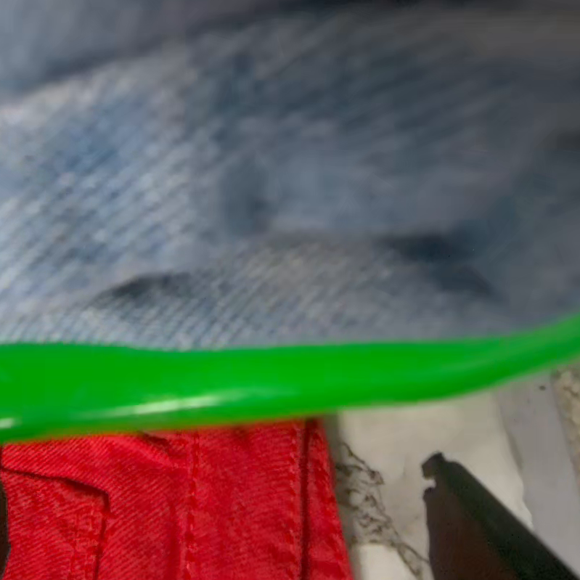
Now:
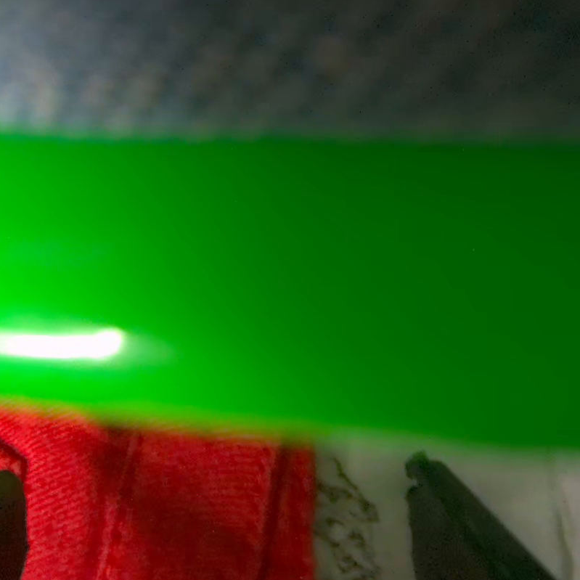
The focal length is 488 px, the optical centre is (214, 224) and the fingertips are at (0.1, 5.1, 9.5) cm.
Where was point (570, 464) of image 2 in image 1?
[514, 412]
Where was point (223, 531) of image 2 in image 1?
[270, 515]
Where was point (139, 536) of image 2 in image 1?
[207, 533]
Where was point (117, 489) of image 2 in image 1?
[184, 500]
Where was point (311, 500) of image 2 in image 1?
[332, 478]
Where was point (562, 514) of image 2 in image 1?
[512, 450]
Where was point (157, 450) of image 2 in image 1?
[210, 464]
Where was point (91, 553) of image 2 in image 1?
[171, 554]
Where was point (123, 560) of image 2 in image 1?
[198, 554]
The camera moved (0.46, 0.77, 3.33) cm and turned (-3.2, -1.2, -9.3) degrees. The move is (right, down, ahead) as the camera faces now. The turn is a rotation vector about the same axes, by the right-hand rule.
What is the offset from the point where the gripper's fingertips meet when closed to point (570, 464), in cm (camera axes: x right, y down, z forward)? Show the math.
In image 1: (514, 412)
Lens distortion: small
With the camera's turn undone = (514, 412) rotated by (3.2, 1.2, 9.3) degrees = (489, 429)
Shift in x = 489 - 570 = -81 px
Pixels from centre = 489 - 214 = 275 px
Depth = (focal length * move right - pixels from centre * move ahead) / shift = (488 * 0.46 - 275 * 3.33) / (-81) = (224.48 - 915.75) / (-81) = -691.27 / (-81) = 8.5 cm
Right of the camera: about 6.3 cm
Down from the camera: about 3.9 cm
Offset = (right, down, depth) - fingertips = (6.3, 3.9, 8.5) - (0.1, 5.1, 9.5) = (6.2, -1.2, -1.0) cm
Is that point where the fingertips would close? no
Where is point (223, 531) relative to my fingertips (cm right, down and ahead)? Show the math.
In image 1: (270, 515)
Lens distortion: small, but non-square pixels can throw off triangulation
Depth: about 9.9 cm
Right of the camera: about 0.2 cm
Down from the camera: about 5.9 cm
Offset = (right, down, depth) - fingertips = (0.2, 5.9, 9.9) - (0.1, 5.1, 9.5) = (0.1, 0.8, 0.4) cm
Is that point where the fingertips would close? yes
